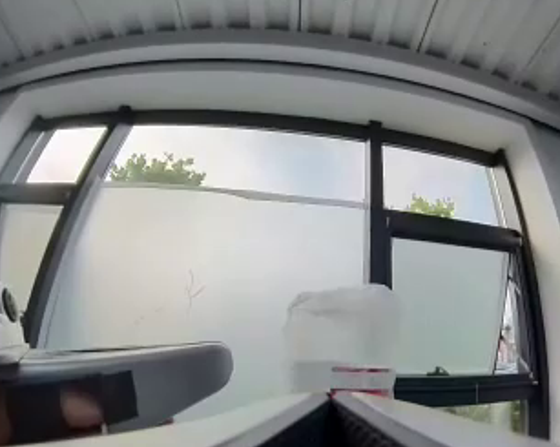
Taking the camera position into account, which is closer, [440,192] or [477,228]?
[477,228]

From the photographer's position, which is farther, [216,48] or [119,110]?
[119,110]

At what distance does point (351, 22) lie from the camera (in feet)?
4.645

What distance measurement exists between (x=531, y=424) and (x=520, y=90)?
201.5cm

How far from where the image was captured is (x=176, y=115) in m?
1.858

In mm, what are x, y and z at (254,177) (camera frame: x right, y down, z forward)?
(-146, -259, 1582)

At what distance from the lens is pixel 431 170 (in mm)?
1608

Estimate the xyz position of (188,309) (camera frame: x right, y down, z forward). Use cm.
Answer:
(-43.9, 39.4, 125.2)

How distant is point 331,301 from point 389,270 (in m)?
0.758

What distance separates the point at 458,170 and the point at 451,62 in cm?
69.9

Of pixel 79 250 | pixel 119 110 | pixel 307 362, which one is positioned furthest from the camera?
pixel 119 110

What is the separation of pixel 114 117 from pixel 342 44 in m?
1.590

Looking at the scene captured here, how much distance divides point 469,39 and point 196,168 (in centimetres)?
179.9

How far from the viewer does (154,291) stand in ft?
4.280

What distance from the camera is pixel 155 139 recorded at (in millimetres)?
1793

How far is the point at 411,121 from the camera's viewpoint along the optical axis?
1579 mm

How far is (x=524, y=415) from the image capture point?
2.822ft

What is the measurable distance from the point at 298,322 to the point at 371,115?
1476 millimetres

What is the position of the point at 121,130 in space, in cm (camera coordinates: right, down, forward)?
(-110.8, -65.9, 182.4)

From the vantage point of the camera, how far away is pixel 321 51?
1436 millimetres

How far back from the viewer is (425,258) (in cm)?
131.1

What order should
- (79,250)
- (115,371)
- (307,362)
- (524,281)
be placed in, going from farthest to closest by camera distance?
1. (79,250)
2. (524,281)
3. (307,362)
4. (115,371)

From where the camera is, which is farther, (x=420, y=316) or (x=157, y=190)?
(x=157, y=190)
